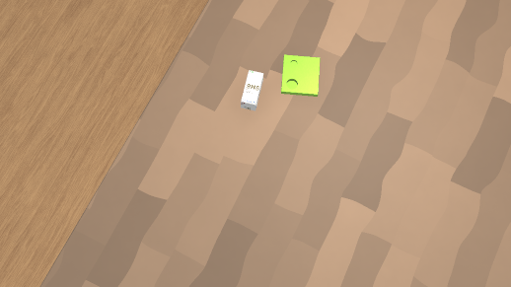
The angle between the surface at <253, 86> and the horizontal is 0°.
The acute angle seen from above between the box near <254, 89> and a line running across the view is 77°.
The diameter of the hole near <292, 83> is 2cm.
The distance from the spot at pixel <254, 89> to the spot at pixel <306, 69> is 11cm.
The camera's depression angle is 71°.
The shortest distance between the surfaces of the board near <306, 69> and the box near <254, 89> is 3cm.
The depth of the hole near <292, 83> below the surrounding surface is 1cm.
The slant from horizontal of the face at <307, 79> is 0°.
